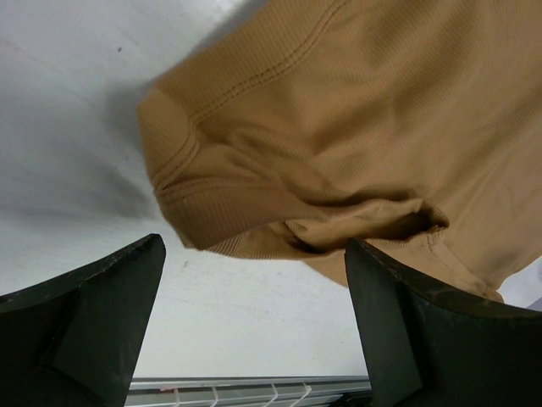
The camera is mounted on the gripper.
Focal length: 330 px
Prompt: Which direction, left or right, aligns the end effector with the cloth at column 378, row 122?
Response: right

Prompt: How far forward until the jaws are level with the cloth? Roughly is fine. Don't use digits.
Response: six centimetres

